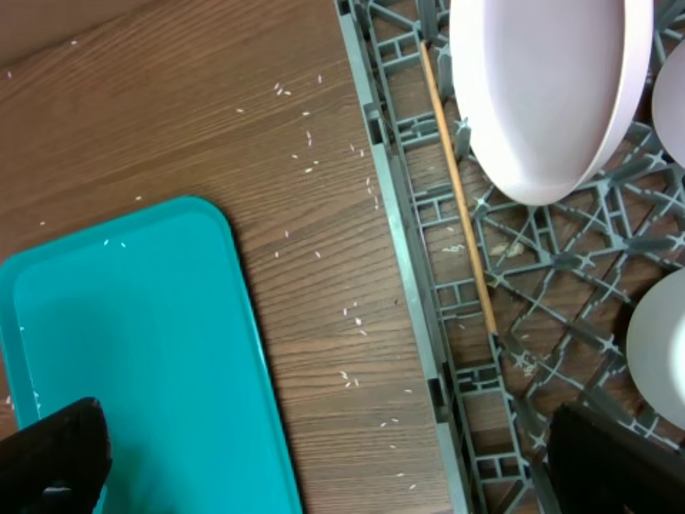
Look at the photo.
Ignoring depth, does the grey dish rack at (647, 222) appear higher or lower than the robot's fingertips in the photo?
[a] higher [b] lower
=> a
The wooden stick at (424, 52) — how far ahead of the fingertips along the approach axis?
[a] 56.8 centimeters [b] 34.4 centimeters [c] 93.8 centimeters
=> b
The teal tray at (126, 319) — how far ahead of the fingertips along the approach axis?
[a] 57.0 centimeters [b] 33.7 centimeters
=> b
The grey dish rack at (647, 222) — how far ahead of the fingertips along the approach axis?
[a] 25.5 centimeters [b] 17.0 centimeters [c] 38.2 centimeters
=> a
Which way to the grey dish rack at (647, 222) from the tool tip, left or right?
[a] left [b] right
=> b
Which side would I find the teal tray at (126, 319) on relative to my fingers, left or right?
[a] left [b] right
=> a
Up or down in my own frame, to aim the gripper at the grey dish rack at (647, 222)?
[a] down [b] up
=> a
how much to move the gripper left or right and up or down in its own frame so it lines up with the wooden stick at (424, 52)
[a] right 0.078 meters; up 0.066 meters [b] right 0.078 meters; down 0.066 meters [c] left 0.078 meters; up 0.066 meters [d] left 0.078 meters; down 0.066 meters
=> a
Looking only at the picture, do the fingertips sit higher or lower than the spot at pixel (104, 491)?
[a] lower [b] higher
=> b
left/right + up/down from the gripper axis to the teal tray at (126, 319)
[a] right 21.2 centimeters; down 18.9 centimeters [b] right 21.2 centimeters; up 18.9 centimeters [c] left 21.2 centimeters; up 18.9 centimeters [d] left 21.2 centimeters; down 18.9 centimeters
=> d
